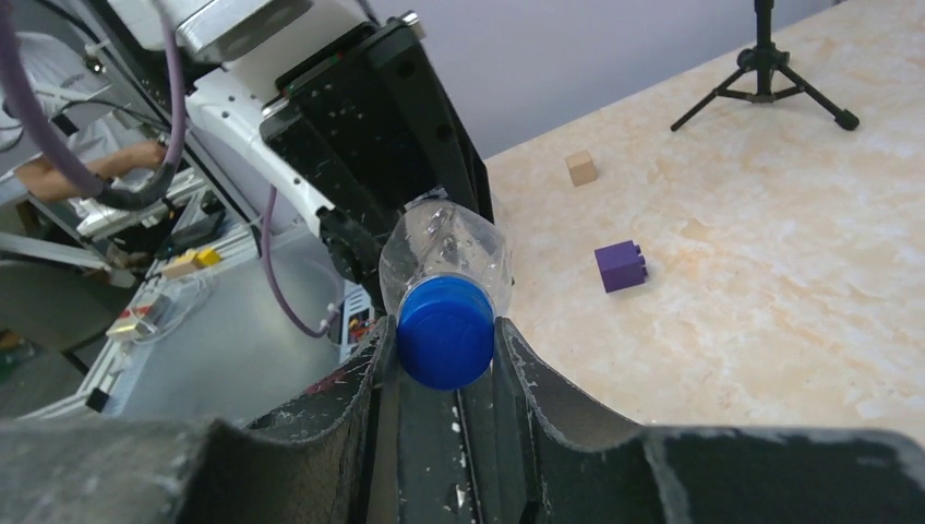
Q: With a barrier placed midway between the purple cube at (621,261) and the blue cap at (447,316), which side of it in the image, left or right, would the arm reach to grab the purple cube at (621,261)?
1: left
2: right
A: 2: right
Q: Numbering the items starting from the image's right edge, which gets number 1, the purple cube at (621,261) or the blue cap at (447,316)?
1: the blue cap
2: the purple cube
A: 2: the purple cube
